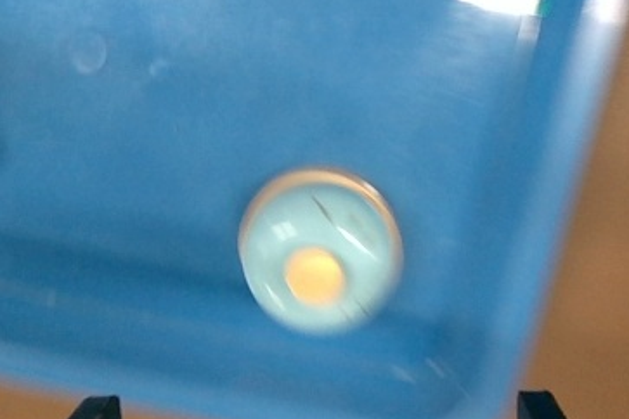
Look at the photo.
The light blue bell measures 6 cm across.
The photo places the light blue bell at a depth of 24 cm.
